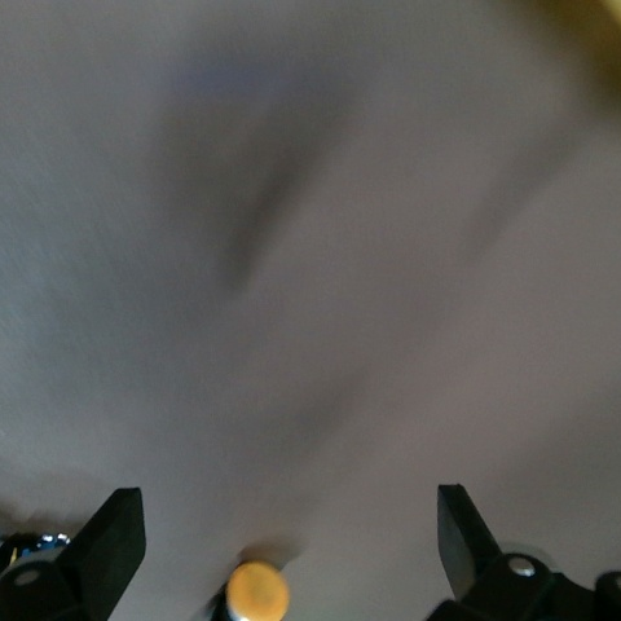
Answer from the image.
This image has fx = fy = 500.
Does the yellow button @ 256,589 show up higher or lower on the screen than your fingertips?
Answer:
lower
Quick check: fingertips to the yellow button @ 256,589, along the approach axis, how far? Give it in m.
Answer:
0.122 meters
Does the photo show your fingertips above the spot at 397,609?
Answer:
yes
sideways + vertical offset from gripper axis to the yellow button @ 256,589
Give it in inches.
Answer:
left by 1.1 inches and down by 4.8 inches
